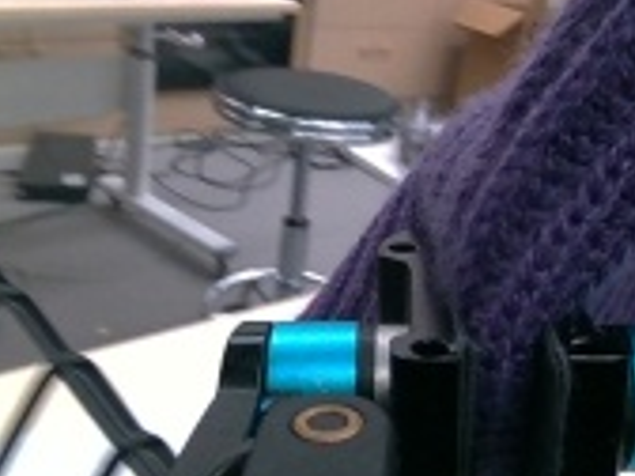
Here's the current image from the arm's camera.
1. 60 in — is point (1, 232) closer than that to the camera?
No.
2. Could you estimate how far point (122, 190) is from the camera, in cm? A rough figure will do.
Estimated at 216 cm.
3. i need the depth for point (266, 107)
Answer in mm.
The camera is 1260 mm from point (266, 107).
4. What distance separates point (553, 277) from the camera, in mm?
Looks like 85 mm.
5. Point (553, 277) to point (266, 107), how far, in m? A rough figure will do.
I'd say 1.20 m.
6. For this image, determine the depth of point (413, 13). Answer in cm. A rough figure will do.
Roughly 313 cm.
